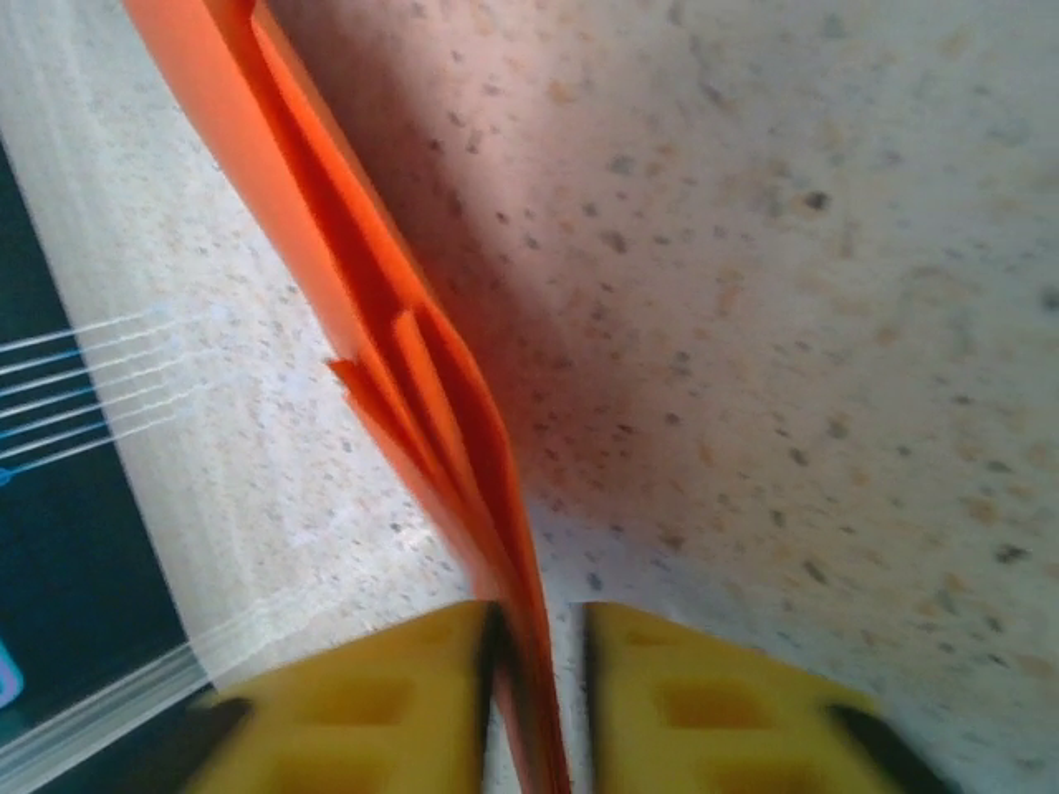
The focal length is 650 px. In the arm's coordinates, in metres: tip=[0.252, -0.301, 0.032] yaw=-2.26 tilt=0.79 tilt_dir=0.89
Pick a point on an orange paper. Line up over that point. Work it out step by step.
Orange paper: at (225, 58)
Going straight down, the gripper lands at: (538, 632)
Offset right in the image ≈ -0.055 m
Offset up in the image ≈ 0.074 m
Image right, in the arm's axes = (cos(yaw), sin(yaw)) = (cos(-2.26), sin(-2.26)) = (-0.636, -0.772)
Image up, in the arm's axes = (-sin(yaw), cos(yaw)) = (0.772, -0.636)
Move = offset right × image right + offset up × image up = -0.055 × (-0.636, -0.772) + 0.074 × (0.772, -0.636) = (0.092, -0.005) m
Target = tip + move = (0.252, -0.301) + (0.092, -0.005) = (0.344, -0.306) m
Distance to move = √(0.092² + (-0.005)²) = 0.092 m
Already lined up (within 0.02 m)? 0.092 ≥ 0.02, so no
